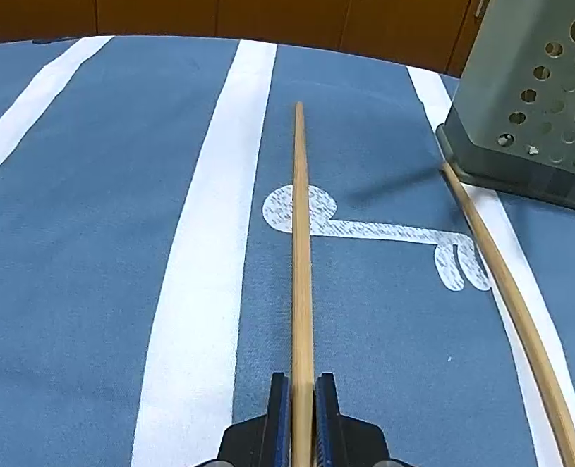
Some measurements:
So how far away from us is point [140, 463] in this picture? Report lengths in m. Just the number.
0.104
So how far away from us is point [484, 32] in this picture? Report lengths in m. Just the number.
0.198
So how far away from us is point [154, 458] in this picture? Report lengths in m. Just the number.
0.106
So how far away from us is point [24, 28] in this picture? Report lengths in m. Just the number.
1.110
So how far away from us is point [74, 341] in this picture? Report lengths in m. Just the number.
0.128
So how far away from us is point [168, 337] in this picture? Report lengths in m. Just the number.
0.135
